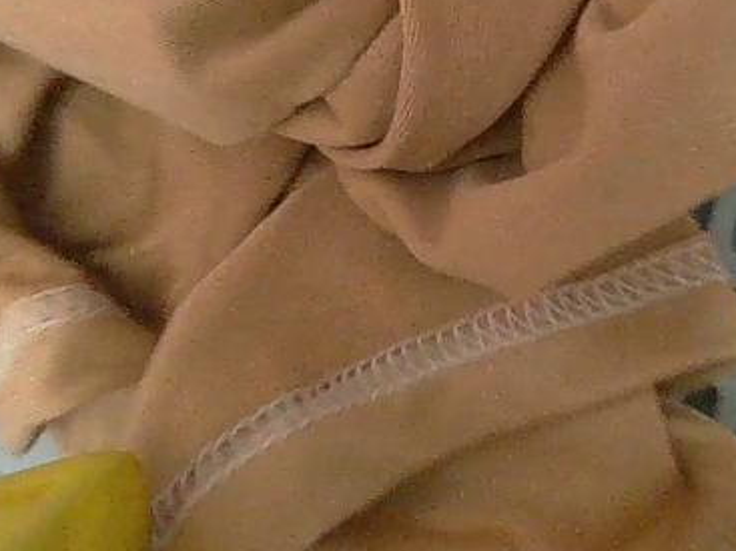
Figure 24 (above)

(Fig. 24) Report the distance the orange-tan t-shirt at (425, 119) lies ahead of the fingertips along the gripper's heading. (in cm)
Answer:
1.6 centimeters
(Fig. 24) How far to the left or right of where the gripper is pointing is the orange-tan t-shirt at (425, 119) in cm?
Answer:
left by 0.6 centimeters
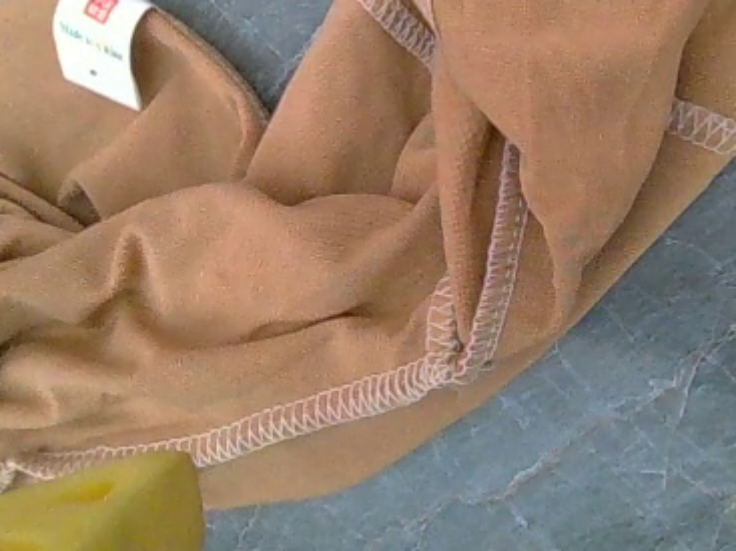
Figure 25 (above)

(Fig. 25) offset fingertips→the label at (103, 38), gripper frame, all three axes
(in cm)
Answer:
left by 9.6 centimeters; up by 1.9 centimeters; forward by 13.1 centimeters
